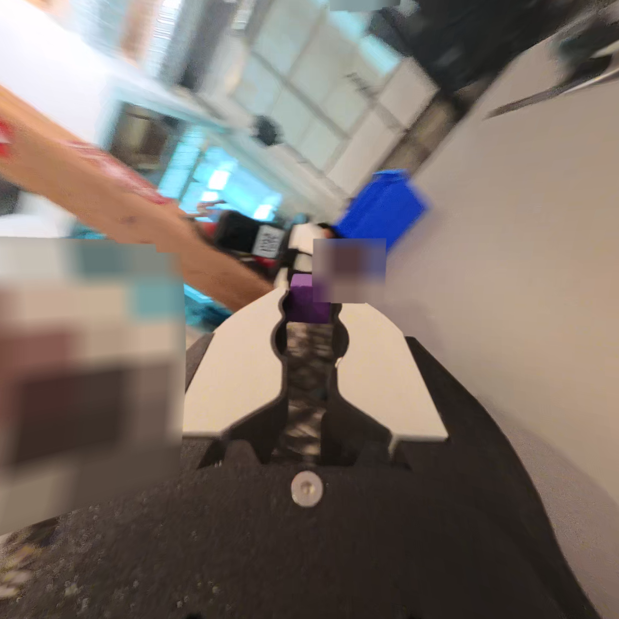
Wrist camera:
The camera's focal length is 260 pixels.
In the real scene, the spot at (251,185) and the spot at (422,361) are separated by 525.9 cm, point to point.
The real-world distance between the spot at (561,75) and the spot at (8,552) is approximately 98.2 cm.
As far as I can tell, the spot at (493,427) is 6.4 cm from the camera.
Between the spot at (561,75) and the spot at (573,113), the one lying at greater depth is the spot at (561,75).
In this photo, of the spot at (251,185) and the spot at (32,167), the one closer to the camera is the spot at (32,167).
